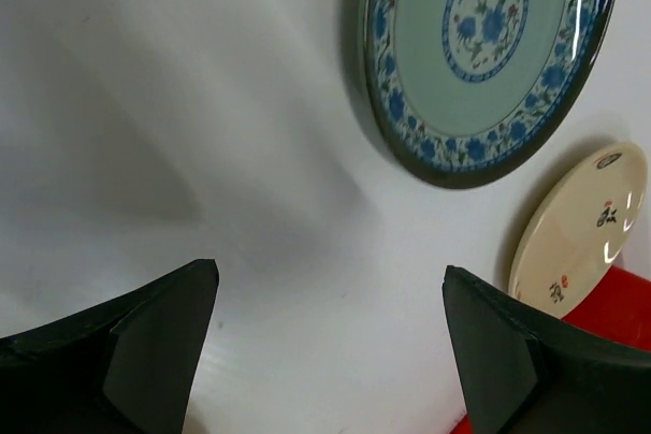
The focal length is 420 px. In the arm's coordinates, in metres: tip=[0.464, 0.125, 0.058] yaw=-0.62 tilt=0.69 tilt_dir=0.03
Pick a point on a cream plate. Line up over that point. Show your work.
Cream plate: at (574, 237)
Going straight down, the gripper lands at: (277, 227)
Offset right in the picture ≈ 0.247 m
Offset up in the picture ≈ -0.078 m
Picture right, in the arm's axes = (cos(yaw), sin(yaw)) = (cos(-0.62), sin(-0.62)) = (0.814, -0.581)
Picture up, in the arm's axes = (-sin(yaw), cos(yaw)) = (0.581, 0.814)
Move = offset right × picture right + offset up × picture up = 0.247 × (0.814, -0.581) + (-0.078) × (0.581, 0.814) = (0.156, -0.207) m
Goal = tip + move = (0.464, 0.125) + (0.156, -0.207) = (0.620, -0.082) m
Length of the move = √(0.156² + (-0.207)²) = 0.259 m
Lined up before moving (within 0.02 m)? 0.259 ≥ 0.02, so no
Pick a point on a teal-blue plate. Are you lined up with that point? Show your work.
Teal-blue plate: at (480, 52)
Going straight down, the gripper lands at: (277, 227)
Offset right in the picture ≈ 0.105 m
Offset up in the picture ≈ 0.065 m
Picture right, in the arm's axes = (cos(yaw), sin(yaw)) = (cos(-0.62), sin(-0.62)) = (0.814, -0.581)
Picture up, in the arm's axes = (-sin(yaw), cos(yaw)) = (0.581, 0.814)
Move = offset right × picture right + offset up × picture up = 0.105 × (0.814, -0.581) + 0.065 × (0.581, 0.814) = (0.123, -0.008) m
Goal = tip + move = (0.464, 0.125) + (0.123, -0.008) = (0.587, 0.117) m
Length of the move = √(0.123² + (-0.008)²) = 0.123 m
Lined up (within 0.02 m)? 0.123 ≥ 0.02, so no
